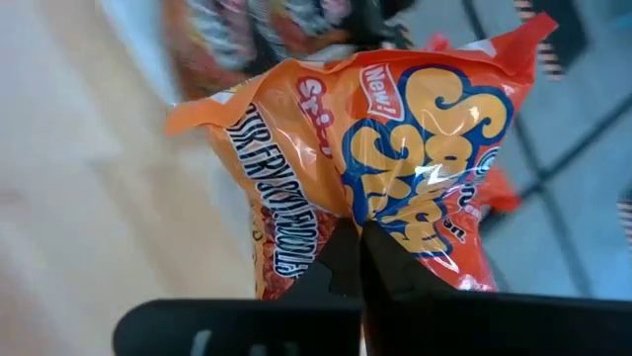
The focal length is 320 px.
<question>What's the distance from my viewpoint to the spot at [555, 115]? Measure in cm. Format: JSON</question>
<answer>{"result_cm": 147.6}</answer>
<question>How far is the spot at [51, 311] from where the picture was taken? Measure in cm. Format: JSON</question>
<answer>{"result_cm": 21.9}</answer>
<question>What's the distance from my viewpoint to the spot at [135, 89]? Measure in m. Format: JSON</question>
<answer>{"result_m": 0.243}</answer>
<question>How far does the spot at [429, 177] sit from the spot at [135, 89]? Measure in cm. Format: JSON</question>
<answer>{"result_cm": 23.5}</answer>
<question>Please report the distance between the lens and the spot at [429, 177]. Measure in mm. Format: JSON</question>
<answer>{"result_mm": 104}</answer>
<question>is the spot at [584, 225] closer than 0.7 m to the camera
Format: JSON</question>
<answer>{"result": false}</answer>
